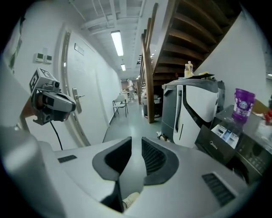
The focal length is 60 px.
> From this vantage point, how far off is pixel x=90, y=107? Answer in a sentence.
The distance from the camera to pixel x=90, y=107 comes out to 102 cm.
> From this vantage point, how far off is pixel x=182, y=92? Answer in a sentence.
The distance from the camera to pixel x=182, y=92 comes out to 59 cm.
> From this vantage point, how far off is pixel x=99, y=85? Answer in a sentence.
The distance from the camera to pixel x=99, y=85 comes out to 148 cm.
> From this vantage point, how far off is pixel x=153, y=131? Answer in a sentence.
The distance from the camera to pixel x=153, y=131 comes out to 146 cm.
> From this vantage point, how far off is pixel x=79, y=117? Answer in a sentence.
The distance from the camera to pixel x=79, y=117 comes out to 71 cm.
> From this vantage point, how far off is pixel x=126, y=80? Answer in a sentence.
The distance from the camera to pixel x=126, y=80 comes out to 390 cm.
